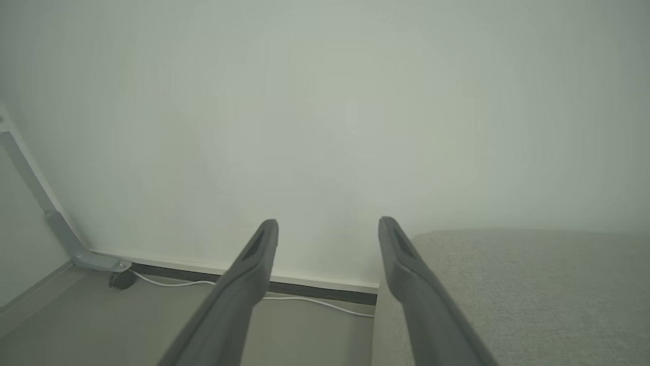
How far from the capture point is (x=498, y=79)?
14.56 inches

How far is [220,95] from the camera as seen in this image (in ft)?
1.563

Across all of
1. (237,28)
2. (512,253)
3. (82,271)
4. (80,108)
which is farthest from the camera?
(82,271)

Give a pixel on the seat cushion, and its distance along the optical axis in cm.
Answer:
[508,284], 24.6 cm

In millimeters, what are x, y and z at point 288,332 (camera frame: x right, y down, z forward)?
(-88, 318, 609)

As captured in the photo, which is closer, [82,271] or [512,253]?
[512,253]

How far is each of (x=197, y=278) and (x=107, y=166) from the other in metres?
0.388

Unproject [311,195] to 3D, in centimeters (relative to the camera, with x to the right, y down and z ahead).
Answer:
(-2.9, -1.6, 54.5)

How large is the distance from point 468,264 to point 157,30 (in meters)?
0.624

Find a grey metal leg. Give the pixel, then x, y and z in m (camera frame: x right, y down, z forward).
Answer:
[61,229], at (-0.794, 0.080, 0.725)

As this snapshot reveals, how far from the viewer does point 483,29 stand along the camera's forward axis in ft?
1.133

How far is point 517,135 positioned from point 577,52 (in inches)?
5.15

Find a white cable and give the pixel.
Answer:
(318, 302)

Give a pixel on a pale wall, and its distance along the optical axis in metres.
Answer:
[325,102], 0.443 metres

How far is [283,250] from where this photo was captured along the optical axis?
25.40 inches

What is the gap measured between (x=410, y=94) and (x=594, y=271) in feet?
1.072

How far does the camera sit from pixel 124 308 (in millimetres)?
687

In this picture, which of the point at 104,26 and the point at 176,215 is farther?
the point at 176,215

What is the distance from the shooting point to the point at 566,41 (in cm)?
32.8

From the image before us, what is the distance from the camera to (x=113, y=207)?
0.696 metres

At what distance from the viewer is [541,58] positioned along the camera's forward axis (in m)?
0.345
